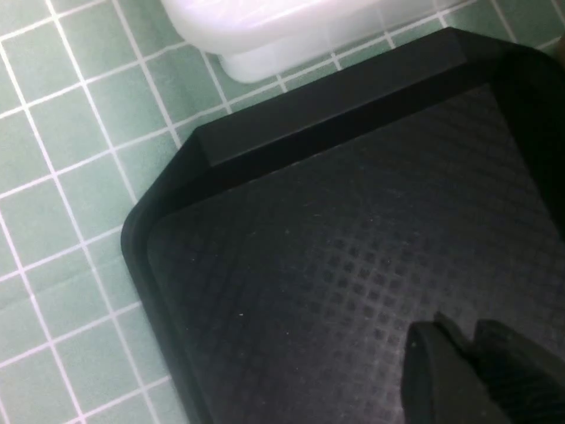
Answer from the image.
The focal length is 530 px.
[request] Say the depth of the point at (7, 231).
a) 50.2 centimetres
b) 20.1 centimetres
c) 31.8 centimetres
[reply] c
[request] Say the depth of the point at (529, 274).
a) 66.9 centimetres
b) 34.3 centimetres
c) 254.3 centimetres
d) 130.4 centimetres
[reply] b
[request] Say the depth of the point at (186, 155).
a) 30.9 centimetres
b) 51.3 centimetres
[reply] a
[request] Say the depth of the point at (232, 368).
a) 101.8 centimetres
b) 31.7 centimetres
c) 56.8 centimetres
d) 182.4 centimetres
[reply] b
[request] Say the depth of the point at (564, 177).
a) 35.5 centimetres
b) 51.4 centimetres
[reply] a
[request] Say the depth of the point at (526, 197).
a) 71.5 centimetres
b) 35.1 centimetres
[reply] b
